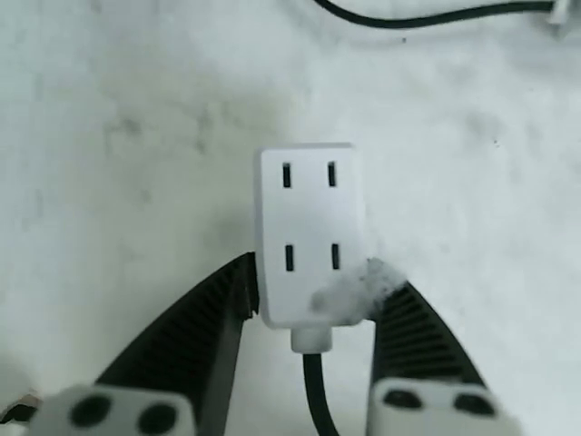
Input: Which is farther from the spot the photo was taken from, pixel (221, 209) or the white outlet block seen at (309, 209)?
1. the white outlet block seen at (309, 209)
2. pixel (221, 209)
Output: 2.
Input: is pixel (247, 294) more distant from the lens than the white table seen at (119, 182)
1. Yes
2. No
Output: 2.
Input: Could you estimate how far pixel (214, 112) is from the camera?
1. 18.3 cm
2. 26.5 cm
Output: 1.
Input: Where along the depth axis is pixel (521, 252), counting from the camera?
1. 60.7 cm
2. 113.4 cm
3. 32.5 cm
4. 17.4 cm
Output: 4.
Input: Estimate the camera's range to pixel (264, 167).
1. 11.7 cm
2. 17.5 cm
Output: 1.
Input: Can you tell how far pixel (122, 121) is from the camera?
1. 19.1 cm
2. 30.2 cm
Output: 1.
